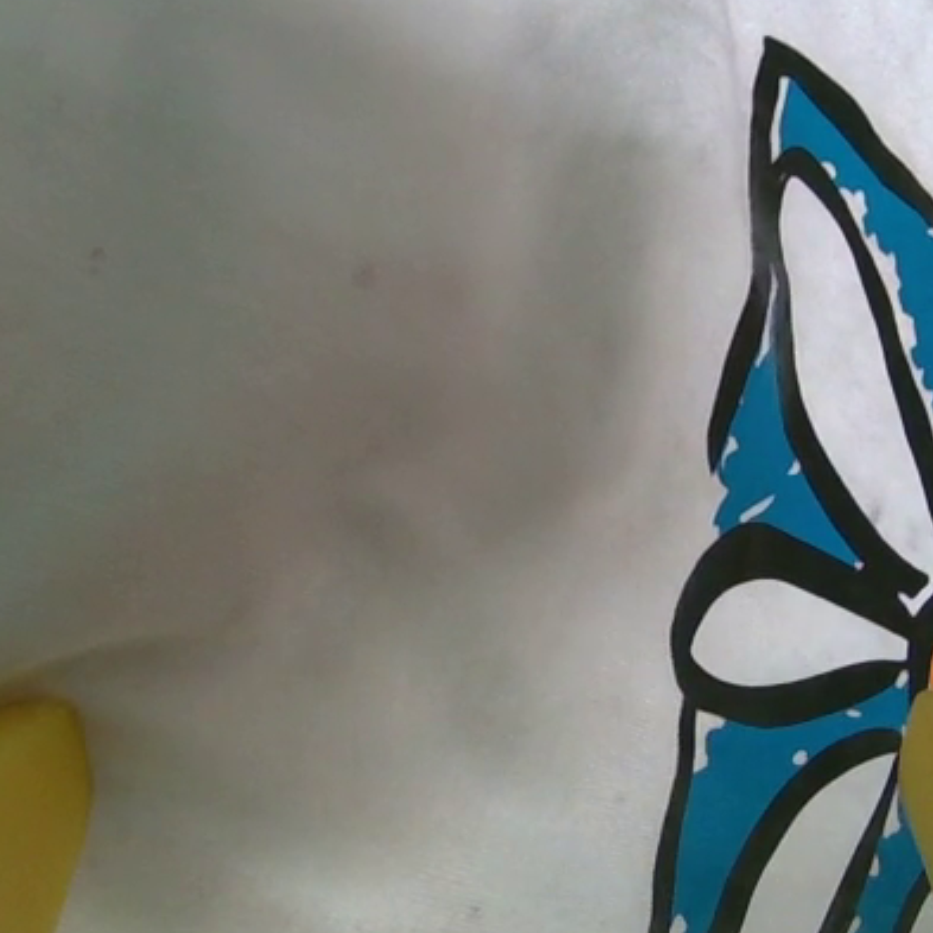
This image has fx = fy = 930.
Operator: The white cloth located at <231, 221>: lateral and vertical shift needed to align the TCP?
A: right 2.9 cm; up 4.5 cm
B: right 2.9 cm; down 4.5 cm
C: left 2.9 cm; down 4.5 cm
D: left 2.9 cm; up 4.5 cm
Robot: D
Operator: Forward gap along the approach axis between gripper tips and the white cloth located at <231, 221>?
A: 7.7 cm
B: 3.1 cm
C: 4.9 cm
Robot: B
